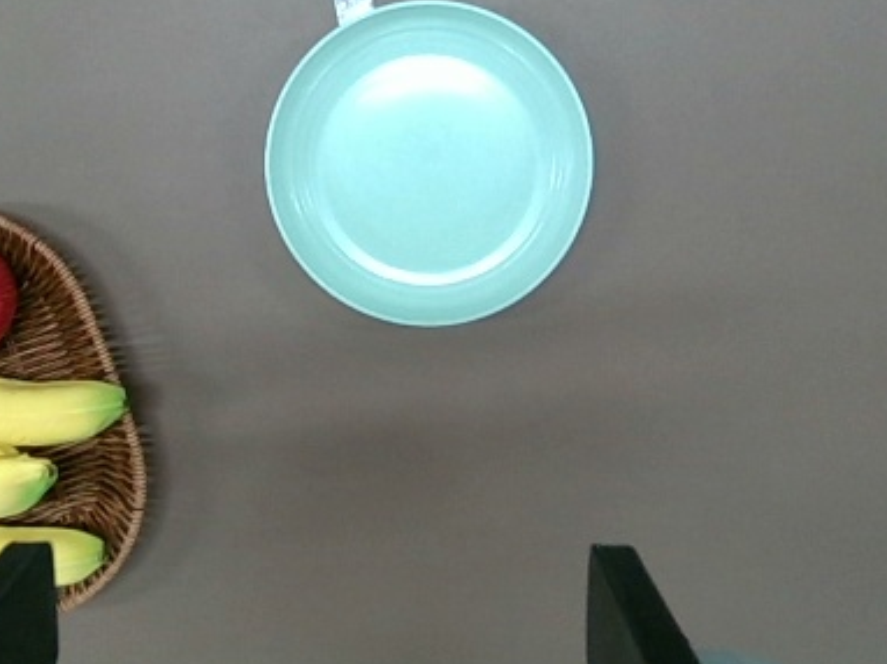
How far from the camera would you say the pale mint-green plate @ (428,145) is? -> 56.1 cm
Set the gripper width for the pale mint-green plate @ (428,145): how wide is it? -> 19.7 cm
